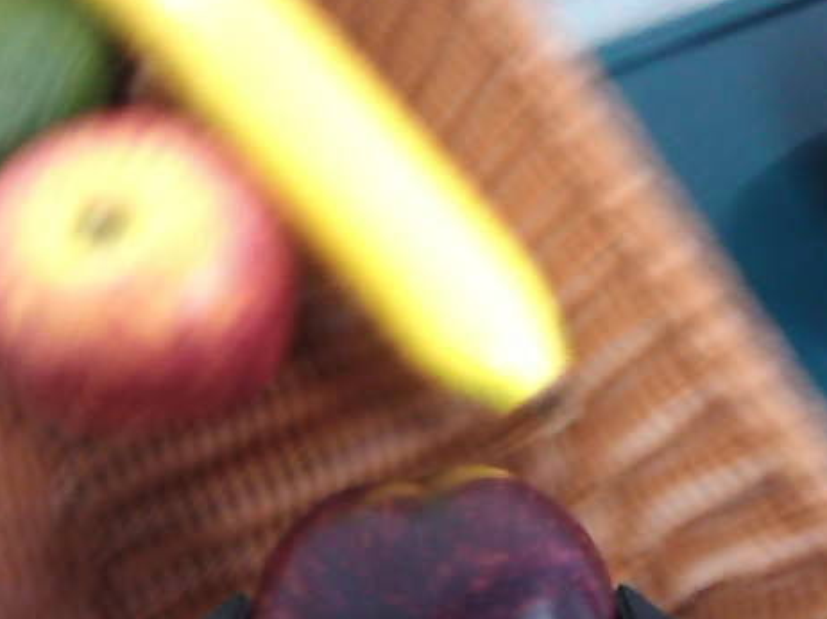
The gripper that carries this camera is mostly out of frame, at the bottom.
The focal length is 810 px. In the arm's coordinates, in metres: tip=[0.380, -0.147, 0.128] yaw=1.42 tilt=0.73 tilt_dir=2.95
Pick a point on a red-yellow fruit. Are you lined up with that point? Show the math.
Red-yellow fruit: at (119, 267)
Going straight down, the gripper lands at: (442, 615)
Gap right in the picture ≈ -0.062 m
Gap up in the picture ≈ 0.070 m
Picture right, in the arm's axes = (cos(yaw), sin(yaw)) = (cos(1.42), sin(1.42)) = (0.150, 0.989)
Picture up, in the arm's axes = (-sin(yaw), cos(yaw)) = (-0.989, 0.150)
Move = gap right * picture right + gap up * picture up = -0.062 * (0.150, 0.989) + 0.070 * (-0.989, 0.150) = (-0.079, -0.051) m
Goal = tip + move = (0.380, -0.147) + (-0.079, -0.051) = (0.301, -0.198) m
Length of the move = sqrt((-0.079)^2 + (-0.051)^2) = 0.094 m
Lined up (within 0.02 m)? 0.094 >= 0.02, so no
